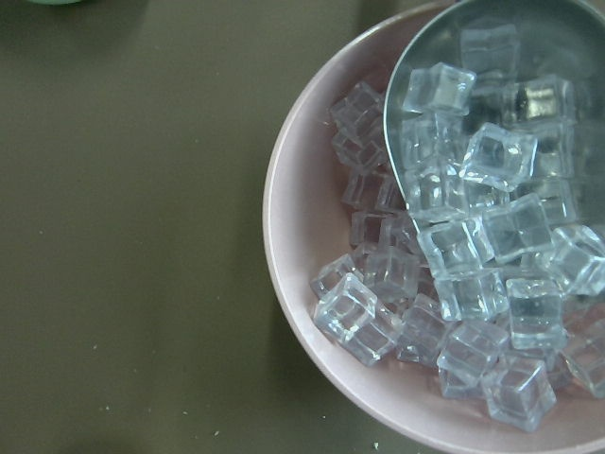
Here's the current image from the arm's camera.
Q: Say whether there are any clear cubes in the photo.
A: Yes, there are clear cubes in view.
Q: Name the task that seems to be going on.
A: Scooping clear, ice-like cubes.
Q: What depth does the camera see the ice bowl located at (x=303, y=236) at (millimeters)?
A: 233
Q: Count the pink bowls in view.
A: There is one pink bowl.
